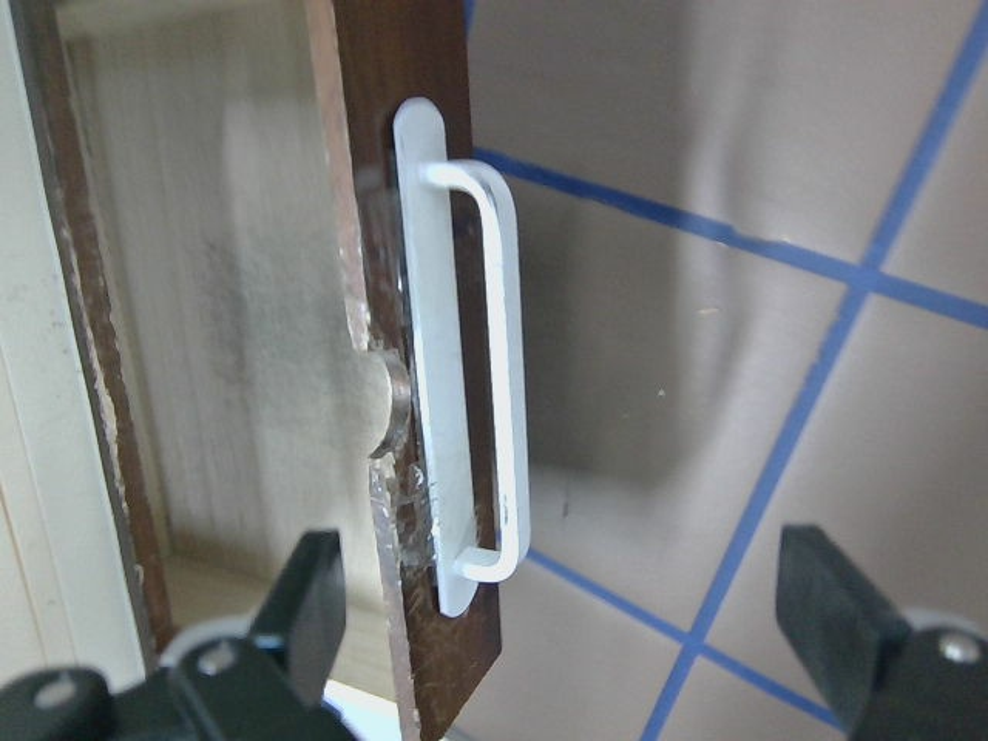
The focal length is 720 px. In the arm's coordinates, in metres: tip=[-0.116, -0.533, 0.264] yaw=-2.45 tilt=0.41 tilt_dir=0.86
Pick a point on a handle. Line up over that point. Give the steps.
Handle: at (426, 176)
Going straight down, the gripper lands at: (719, 324)
Error right in the picture: about -0.078 m
Error up in the picture: about 0.078 m
Picture right, in the arm's axes = (cos(yaw), sin(yaw)) = (cos(-2.45), sin(-2.45)) = (-0.770, -0.638)
Picture up, in the arm's axes = (-sin(yaw), cos(yaw)) = (0.638, -0.770)
Move = error right * picture right + error up * picture up = -0.078 * (-0.770, -0.638) + 0.078 * (0.638, -0.770) = (0.110, -0.010) m
Goal = tip + move = (-0.116, -0.533) + (0.110, -0.010) = (-0.006, -0.543) m
Distance to move = sqrt(0.110^2 + (-0.010)^2) = 0.110 m
Lined up before the move (within 0.02 m)? 0.110 >= 0.02, so no
